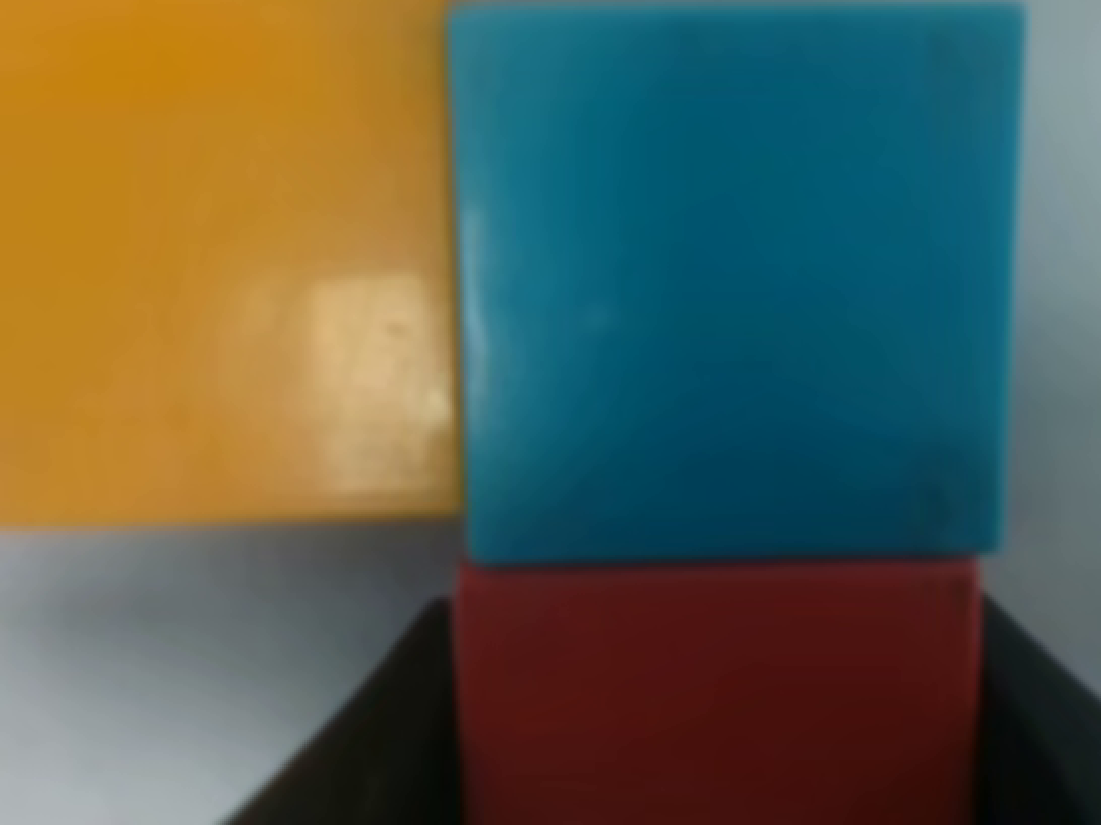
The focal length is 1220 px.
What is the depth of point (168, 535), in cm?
13.2
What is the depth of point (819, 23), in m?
0.094
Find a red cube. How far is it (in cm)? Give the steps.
Pixel: (716, 684)
Edges: (456, 691), (976, 691)
Size in the image = 976 − 456 = 520 px
Actual size ≈ 4.3 cm
Distance from the camera = focal length × actual size / size in the image = 1220 × 4.3 / 520 = 10.1 cm
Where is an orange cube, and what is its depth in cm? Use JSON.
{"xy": [224, 243], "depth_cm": 10.1}
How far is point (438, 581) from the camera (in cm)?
13.4
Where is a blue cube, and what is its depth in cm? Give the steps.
Pixel: (737, 261)
Edges: (736, 7), (739, 558)
Size in the image = √((739 − 736)² + (558 − 7)²) = 551 px
Actual size ≈ 4.4 cm
Distance from the camera = focal length × actual size / size in the image = 1220 × 4.4 / 551 = 9.7 cm
